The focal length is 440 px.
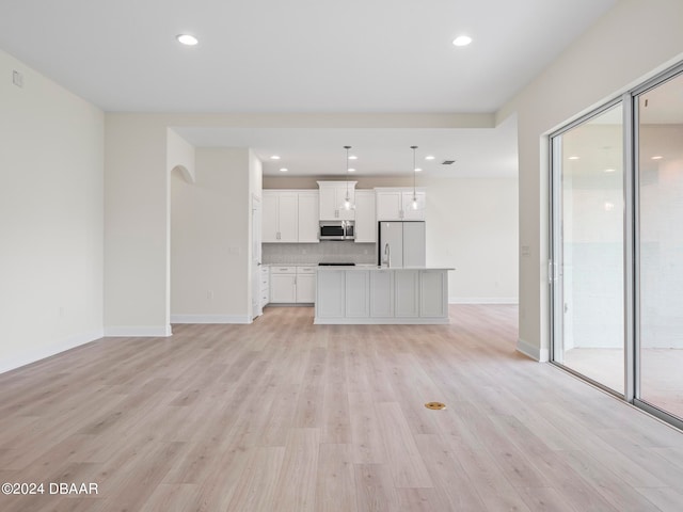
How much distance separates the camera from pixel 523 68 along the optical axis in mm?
4387

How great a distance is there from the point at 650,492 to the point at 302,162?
716 cm

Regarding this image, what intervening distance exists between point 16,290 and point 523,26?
16.9ft

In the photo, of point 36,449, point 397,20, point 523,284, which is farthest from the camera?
point 523,284

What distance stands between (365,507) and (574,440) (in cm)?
145

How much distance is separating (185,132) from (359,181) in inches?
179

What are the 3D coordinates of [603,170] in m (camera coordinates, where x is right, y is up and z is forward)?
(2.21, 0.72, 3.67)

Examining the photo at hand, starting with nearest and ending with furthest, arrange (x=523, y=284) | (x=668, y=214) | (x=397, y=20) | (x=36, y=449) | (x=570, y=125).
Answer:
(x=36, y=449), (x=668, y=214), (x=397, y=20), (x=570, y=125), (x=523, y=284)

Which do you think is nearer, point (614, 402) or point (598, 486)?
point (598, 486)

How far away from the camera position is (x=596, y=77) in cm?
354

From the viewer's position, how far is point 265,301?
350 inches

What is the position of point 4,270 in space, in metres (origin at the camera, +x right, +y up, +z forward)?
(-3.14, -0.13, 4.05)

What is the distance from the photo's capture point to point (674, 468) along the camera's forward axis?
220cm

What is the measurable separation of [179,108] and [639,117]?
498 centimetres

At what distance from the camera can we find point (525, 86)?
16.0 ft

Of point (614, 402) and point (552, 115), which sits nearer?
point (614, 402)

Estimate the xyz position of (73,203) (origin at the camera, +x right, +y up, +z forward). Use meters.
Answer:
(-3.14, 0.62, 5.09)

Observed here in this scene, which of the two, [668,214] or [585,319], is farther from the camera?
[585,319]

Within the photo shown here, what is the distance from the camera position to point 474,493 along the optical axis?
198cm

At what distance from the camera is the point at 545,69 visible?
14.4 ft

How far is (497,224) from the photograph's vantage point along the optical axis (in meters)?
9.82

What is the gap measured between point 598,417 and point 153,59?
4796 mm

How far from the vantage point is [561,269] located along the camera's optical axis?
4391mm
